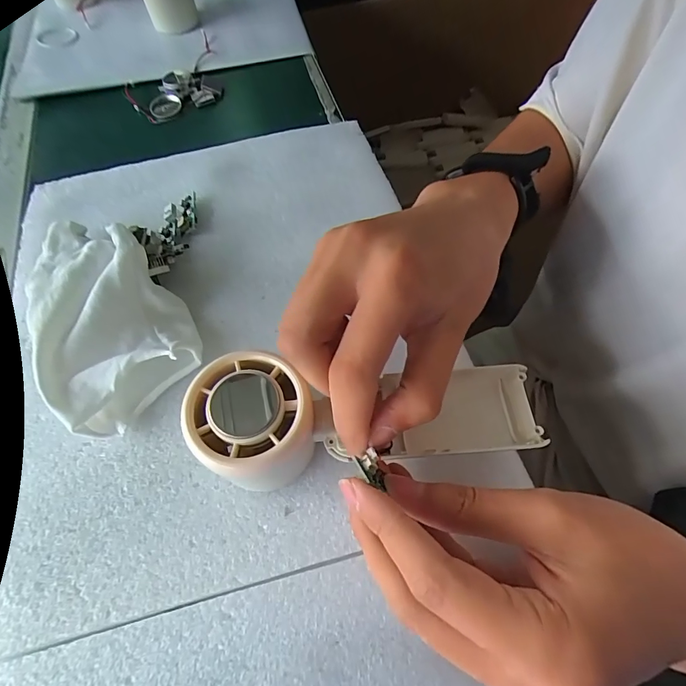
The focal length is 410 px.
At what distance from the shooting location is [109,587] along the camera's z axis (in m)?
0.189

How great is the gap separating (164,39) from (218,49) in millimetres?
72

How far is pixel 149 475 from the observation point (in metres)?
0.215

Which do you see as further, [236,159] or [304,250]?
[236,159]

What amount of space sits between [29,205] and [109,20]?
346 millimetres

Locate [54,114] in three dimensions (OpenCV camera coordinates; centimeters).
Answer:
(-30.1, -23.9, 42.8)

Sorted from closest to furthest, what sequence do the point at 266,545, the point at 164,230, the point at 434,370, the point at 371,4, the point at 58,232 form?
the point at 434,370 < the point at 266,545 < the point at 58,232 < the point at 164,230 < the point at 371,4

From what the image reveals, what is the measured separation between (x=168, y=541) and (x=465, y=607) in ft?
0.466

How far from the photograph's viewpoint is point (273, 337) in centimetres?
25.2

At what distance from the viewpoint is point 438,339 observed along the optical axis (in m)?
0.176

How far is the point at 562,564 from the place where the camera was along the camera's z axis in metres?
0.145

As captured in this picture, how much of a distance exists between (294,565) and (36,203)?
1.101 feet

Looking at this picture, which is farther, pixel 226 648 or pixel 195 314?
pixel 195 314

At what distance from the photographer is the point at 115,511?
20.6cm

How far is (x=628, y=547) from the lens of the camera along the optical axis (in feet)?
0.479

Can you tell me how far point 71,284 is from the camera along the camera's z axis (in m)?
0.228

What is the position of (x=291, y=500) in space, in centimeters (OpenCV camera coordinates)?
(-2.6, 8.0, 20.7)

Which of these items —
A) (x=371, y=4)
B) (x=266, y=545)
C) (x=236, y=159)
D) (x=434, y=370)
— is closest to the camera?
(x=434, y=370)

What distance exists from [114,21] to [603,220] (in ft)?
1.984

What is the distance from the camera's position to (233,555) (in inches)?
7.70

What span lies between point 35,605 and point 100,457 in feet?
0.222

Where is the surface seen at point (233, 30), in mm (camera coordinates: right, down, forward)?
(-135, -386, 506)

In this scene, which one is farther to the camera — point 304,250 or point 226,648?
point 304,250
